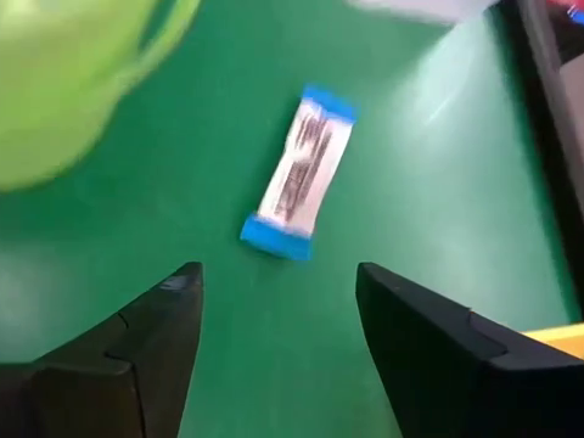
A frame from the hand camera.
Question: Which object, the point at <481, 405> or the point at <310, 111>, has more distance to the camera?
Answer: the point at <310, 111>

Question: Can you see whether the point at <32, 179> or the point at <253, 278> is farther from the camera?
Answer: the point at <253, 278>

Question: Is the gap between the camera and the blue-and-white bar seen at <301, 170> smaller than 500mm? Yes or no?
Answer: yes

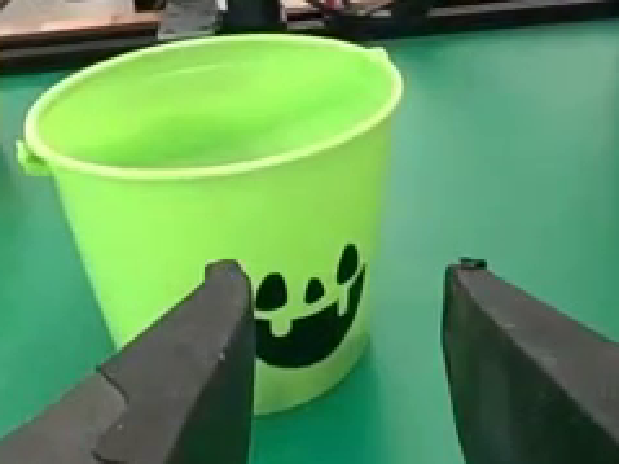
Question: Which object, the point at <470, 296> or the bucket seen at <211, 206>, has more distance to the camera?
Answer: the bucket seen at <211, 206>

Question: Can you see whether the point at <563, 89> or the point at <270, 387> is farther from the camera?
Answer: the point at <563, 89>

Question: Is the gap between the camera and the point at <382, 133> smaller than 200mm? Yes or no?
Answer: no

